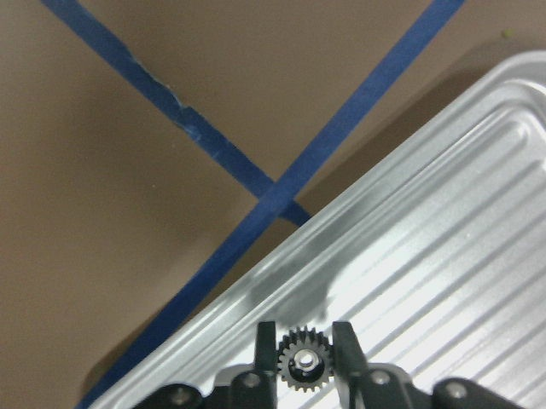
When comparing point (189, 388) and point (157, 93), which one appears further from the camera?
point (157, 93)

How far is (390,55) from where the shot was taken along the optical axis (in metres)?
0.165

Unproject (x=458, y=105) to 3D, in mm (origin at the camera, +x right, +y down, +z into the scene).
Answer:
(76, -41, 164)

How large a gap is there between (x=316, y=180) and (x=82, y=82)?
105 millimetres

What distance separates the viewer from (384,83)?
166 mm

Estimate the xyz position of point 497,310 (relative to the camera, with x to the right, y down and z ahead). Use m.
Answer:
(0.099, 0.047, 0.176)

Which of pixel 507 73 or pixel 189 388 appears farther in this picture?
pixel 507 73

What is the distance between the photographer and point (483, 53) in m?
0.166

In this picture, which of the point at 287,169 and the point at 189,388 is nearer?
the point at 189,388

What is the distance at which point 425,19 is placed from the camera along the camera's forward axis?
0.536 feet

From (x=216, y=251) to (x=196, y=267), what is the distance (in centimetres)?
1.1

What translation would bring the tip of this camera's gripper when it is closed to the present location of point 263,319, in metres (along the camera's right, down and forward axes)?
(-0.017, -0.008, 0.012)

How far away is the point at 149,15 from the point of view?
0.526ft

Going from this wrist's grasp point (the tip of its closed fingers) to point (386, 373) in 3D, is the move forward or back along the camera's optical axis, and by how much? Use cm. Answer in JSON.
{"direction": "back", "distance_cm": 5.1}

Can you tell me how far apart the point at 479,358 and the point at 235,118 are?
0.499 ft

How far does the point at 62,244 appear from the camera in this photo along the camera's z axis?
169 mm

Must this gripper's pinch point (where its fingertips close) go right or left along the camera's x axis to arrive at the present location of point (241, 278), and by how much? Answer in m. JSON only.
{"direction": "left", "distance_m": 0.026}

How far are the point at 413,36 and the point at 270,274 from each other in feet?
0.382

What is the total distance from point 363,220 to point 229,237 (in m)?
0.057

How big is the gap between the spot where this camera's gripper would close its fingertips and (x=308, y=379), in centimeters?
2.5

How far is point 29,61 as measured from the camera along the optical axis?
0.528 ft

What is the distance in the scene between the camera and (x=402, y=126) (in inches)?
6.62

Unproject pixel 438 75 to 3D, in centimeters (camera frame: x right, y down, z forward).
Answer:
(6.9, -5.4, 16.6)

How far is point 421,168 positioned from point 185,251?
0.107m

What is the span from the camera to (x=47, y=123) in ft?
0.536
